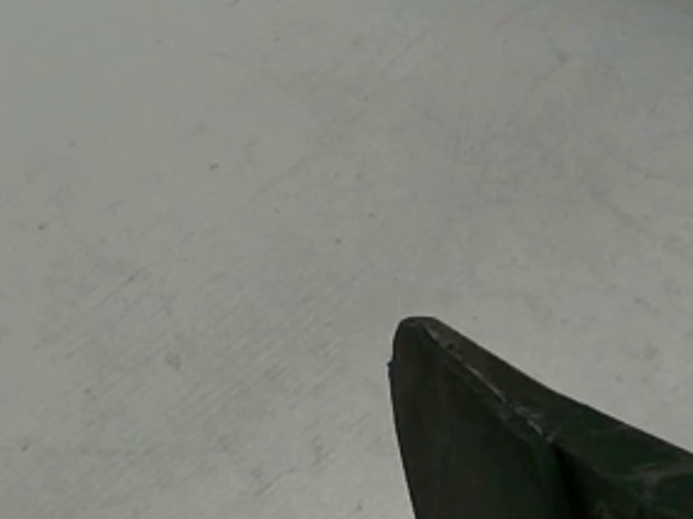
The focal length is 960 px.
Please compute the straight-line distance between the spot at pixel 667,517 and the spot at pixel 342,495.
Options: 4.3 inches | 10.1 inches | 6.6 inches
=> 10.1 inches
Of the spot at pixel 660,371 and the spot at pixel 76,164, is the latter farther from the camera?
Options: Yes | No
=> Yes
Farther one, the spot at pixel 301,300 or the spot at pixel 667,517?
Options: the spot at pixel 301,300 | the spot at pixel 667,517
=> the spot at pixel 301,300
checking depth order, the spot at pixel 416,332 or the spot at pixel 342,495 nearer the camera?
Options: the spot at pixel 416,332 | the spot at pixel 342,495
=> the spot at pixel 416,332
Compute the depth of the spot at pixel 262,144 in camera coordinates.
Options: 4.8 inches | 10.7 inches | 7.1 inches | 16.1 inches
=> 16.1 inches
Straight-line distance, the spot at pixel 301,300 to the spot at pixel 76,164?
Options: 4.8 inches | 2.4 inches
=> 4.8 inches
